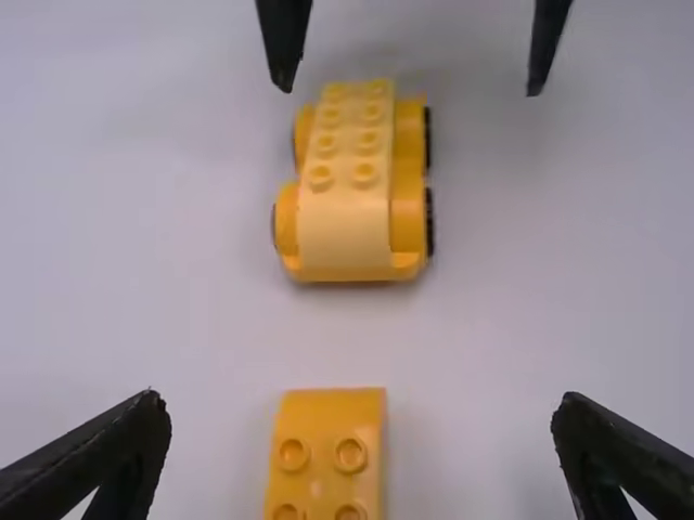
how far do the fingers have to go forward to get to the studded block 11 mm.
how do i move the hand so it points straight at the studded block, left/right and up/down Left 9 mm, down 26 mm.
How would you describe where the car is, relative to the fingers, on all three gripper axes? Left 3 mm, up 30 mm, forward 69 mm.
